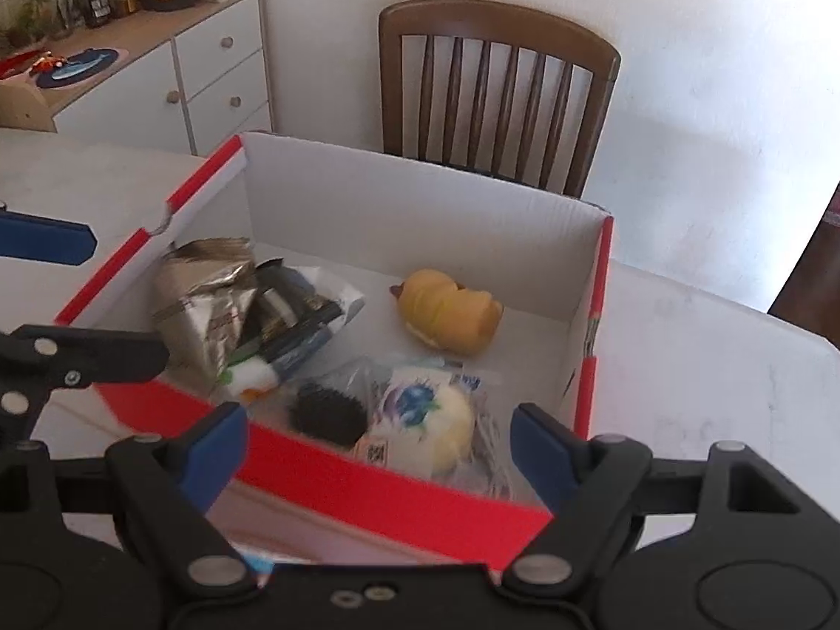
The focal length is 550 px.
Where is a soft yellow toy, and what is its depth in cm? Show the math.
Pixel: (452, 316)
Edges: (398, 292), (494, 334)
Size in the image = √((494 − 398)² + (334 − 292)²) = 105 px
Physical size ≈ 7.2 cm
Depth = focal length × physical size / size in the image = 550 × 7.2 / 105 = 37.7 cm
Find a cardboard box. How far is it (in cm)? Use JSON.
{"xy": [370, 217], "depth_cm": 41.2}
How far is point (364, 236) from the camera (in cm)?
42.8
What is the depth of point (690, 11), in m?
0.785
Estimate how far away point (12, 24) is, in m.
0.729
